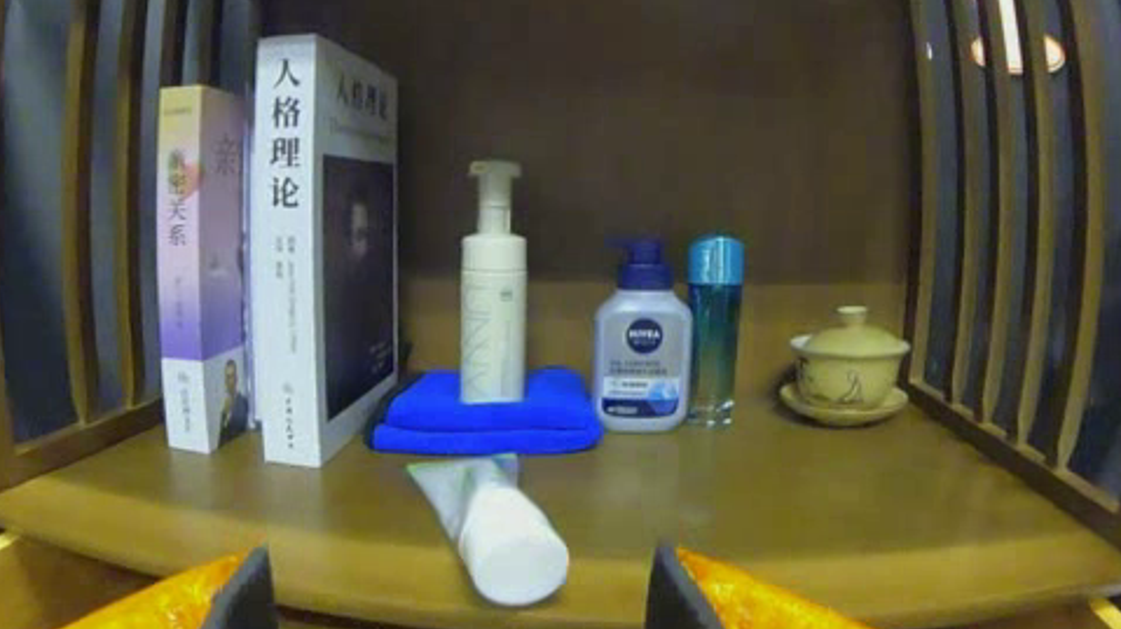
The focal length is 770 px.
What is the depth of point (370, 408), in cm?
48.7
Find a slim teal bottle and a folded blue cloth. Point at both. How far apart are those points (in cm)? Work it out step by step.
Slim teal bottle: pixel (714, 321), depth ≈ 47.2 cm
Folded blue cloth: pixel (492, 426), depth ≈ 43.5 cm
Gap across the image ≈ 15.7 cm
Depth gap = 47.2 - 43.5 = 3.7 cm
Straight-line distance = sqrt(gap across the image^2 + depth gap^2) = sqrt(15.7^2 + 3.7^2) = 16.1 cm
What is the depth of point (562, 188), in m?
0.58
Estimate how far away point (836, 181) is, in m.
0.54
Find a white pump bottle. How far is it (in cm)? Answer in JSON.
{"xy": [492, 291], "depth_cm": 48.9}
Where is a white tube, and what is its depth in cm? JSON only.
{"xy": [501, 534], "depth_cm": 25.6}
